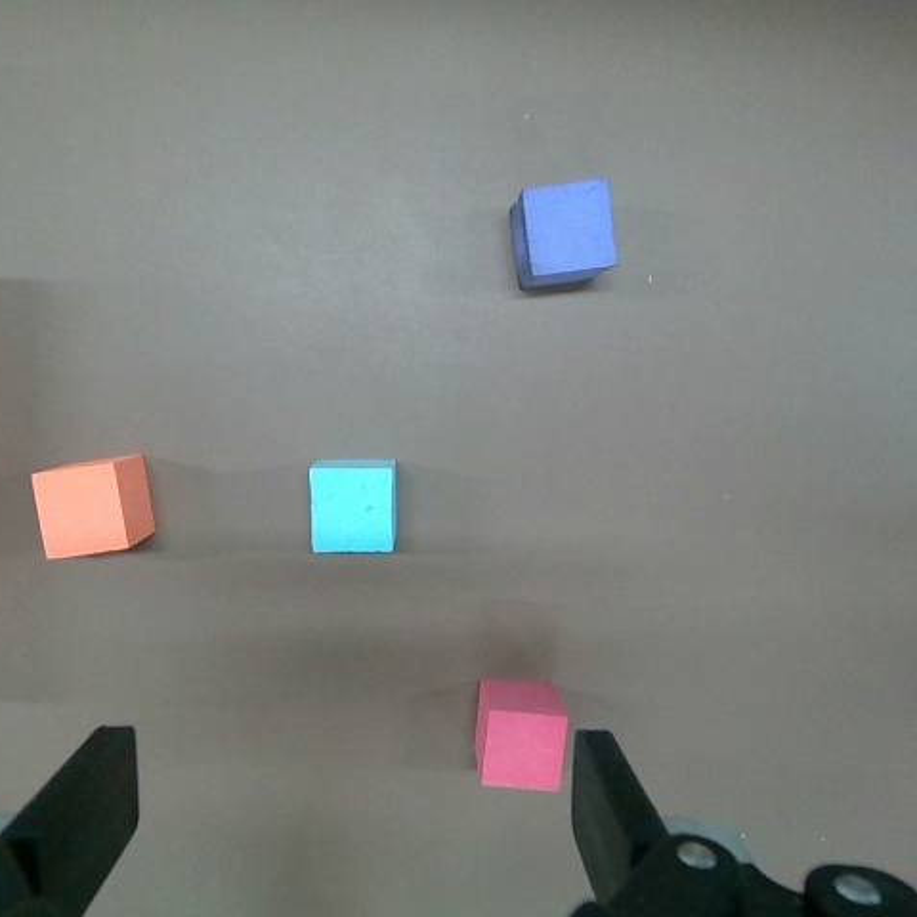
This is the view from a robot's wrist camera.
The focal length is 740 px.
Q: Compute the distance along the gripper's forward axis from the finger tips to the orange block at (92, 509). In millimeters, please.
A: 359 millimeters
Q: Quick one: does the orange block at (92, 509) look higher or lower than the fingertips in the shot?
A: higher
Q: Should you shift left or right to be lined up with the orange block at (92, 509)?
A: left
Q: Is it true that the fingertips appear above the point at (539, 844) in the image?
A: yes
